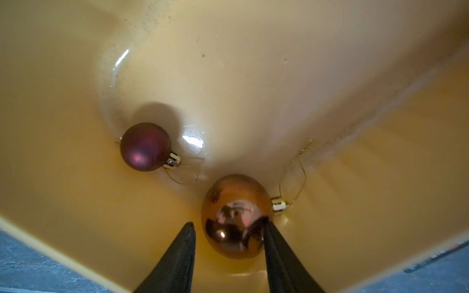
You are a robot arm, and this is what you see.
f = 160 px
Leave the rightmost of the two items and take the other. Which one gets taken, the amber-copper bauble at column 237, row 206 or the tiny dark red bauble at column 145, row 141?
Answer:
the tiny dark red bauble
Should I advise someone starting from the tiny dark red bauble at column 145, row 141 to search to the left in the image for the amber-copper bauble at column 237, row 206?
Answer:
no
